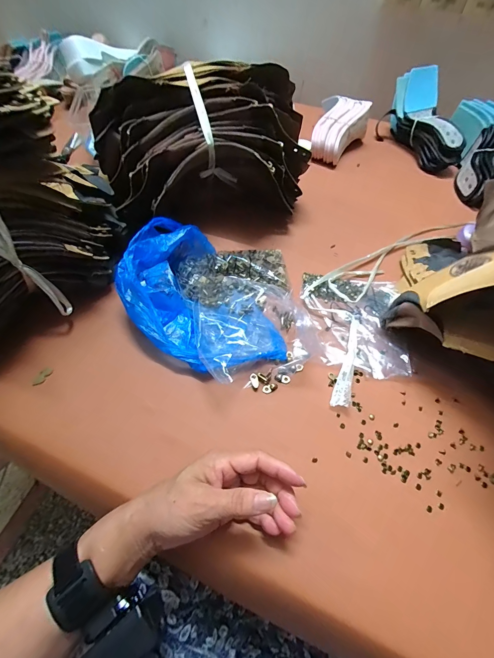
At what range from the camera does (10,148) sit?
29.0 centimetres

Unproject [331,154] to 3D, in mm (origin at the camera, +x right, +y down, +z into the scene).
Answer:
(176, -363, 615)

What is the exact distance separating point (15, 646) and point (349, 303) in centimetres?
45.6

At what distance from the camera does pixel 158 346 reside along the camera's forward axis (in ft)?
1.155

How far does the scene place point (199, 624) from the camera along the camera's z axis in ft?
1.127

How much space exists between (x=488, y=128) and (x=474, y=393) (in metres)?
0.567

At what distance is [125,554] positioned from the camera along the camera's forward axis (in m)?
0.234

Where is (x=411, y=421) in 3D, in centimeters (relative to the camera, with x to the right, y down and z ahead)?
(18.7, 10.5, 33.5)

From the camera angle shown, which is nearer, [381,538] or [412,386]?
[381,538]

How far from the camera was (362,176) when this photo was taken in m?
0.655

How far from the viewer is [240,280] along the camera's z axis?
0.429m

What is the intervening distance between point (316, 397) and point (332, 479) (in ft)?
0.281

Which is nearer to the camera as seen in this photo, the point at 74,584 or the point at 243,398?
the point at 74,584

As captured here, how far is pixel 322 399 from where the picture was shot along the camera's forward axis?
0.344m

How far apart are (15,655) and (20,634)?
0.012m

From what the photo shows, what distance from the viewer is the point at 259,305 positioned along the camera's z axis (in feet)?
1.368

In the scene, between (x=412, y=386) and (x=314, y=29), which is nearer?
(x=412, y=386)

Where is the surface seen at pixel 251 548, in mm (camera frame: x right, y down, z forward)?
(4, 200, 270)

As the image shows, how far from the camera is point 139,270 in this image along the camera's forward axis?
384mm

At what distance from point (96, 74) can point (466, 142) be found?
3.023ft

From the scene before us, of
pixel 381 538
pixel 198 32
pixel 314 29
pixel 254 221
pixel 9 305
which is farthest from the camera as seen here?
pixel 198 32

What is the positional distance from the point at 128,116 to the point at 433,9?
70.7cm

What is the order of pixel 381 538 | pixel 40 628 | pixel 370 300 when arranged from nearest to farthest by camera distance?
pixel 40 628 < pixel 381 538 < pixel 370 300
